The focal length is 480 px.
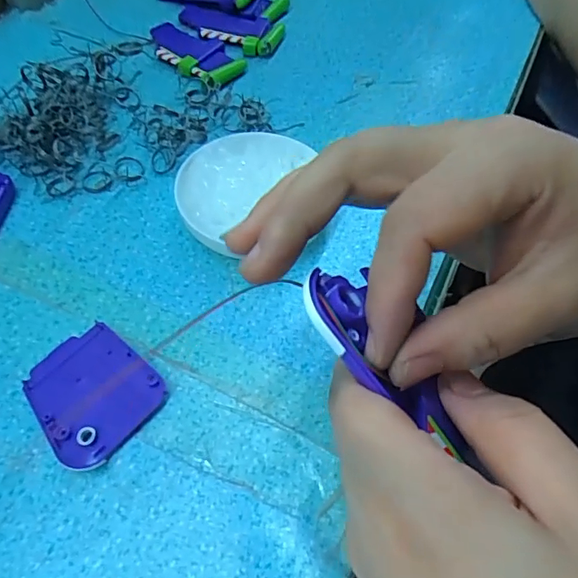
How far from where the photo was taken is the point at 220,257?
0.275 m

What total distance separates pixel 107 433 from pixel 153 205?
142 mm

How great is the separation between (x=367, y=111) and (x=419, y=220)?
0.255 metres

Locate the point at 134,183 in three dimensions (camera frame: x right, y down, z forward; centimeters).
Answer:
(-9.8, -6.7, 30.4)

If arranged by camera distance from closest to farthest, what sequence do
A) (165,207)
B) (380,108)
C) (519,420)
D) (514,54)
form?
(519,420), (165,207), (380,108), (514,54)

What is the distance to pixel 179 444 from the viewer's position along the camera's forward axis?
0.713 feet

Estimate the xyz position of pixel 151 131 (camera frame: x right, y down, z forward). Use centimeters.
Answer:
(-9.4, -10.7, 32.6)

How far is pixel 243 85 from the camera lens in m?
0.363

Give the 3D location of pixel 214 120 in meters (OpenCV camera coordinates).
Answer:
(-0.052, -0.118, 0.339)

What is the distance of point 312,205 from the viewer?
0.453 ft

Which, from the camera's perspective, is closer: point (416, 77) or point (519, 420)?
point (519, 420)

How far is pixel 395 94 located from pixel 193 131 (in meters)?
0.159

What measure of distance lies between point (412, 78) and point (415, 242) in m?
0.300

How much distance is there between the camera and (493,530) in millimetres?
102

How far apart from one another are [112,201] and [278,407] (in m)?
0.164

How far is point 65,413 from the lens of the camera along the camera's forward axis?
21.7 centimetres

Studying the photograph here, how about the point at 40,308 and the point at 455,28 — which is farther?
the point at 455,28

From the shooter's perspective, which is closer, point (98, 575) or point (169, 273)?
point (98, 575)

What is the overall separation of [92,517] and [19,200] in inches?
7.67

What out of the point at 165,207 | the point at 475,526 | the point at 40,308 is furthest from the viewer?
the point at 165,207

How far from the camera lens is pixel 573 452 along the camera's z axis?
122mm

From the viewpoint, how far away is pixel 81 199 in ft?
0.964

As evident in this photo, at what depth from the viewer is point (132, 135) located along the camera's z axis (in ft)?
1.070
